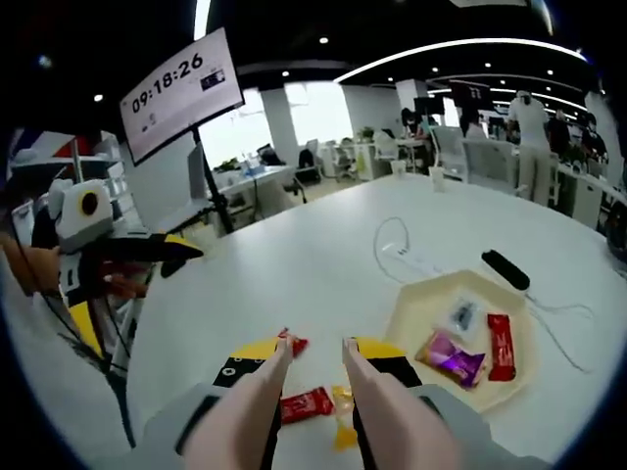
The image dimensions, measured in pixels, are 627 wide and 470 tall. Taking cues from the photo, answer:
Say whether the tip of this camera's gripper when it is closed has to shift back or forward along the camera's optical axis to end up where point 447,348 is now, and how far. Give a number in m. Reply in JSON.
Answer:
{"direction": "forward", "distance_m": 0.043}

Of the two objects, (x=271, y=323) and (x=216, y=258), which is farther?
(x=216, y=258)

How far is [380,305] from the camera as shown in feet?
0.93

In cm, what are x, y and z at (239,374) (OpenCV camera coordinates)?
(-3.2, 5.4, 6.8)

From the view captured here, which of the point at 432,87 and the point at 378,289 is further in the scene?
the point at 432,87

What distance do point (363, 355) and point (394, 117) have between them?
7068 millimetres

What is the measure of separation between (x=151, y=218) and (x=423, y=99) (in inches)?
223.64

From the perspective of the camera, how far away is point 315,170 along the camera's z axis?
234.1 centimetres

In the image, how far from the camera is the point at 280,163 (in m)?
4.33

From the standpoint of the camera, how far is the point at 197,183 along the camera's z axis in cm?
74.2

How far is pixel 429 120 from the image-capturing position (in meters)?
2.86

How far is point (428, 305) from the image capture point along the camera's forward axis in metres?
0.25

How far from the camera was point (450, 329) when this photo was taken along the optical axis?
0.20 m

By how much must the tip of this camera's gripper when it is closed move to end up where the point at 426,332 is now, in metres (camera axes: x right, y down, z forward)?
(0.125, 0.058, 0.088)

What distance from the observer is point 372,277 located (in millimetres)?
344

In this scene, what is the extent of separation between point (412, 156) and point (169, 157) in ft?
15.18

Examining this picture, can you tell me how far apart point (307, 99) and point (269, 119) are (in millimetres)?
1139

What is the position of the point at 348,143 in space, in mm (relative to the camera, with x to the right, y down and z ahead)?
(674, -2144, 4121)

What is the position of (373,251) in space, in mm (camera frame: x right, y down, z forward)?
(115, 19, 410)

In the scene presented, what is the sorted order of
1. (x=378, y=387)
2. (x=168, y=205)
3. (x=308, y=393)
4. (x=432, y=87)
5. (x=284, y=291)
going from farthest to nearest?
1. (x=432, y=87)
2. (x=168, y=205)
3. (x=284, y=291)
4. (x=308, y=393)
5. (x=378, y=387)

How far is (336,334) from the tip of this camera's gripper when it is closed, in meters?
0.15

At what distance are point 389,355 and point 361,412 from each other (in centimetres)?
3.0

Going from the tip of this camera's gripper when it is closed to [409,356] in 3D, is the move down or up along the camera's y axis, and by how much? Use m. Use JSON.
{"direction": "down", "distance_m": 0.077}

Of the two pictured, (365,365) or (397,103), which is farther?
(397,103)

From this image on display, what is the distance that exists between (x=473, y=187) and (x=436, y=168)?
0.20 meters

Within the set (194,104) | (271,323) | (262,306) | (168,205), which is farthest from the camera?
(168,205)

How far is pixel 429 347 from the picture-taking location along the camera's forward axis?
0.611ft
